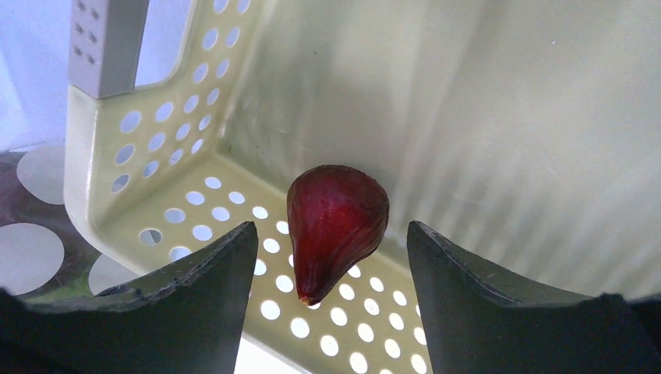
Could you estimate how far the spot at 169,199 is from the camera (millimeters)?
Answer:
I'd say 156 mm.
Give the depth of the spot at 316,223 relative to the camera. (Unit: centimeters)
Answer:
Roughly 14.5 cm.
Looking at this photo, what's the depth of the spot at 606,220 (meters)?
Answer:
Its depth is about 0.154 m.
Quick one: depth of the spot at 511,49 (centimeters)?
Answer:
It's 13.3 cm away.
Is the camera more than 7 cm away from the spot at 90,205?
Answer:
yes
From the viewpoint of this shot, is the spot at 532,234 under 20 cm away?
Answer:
yes
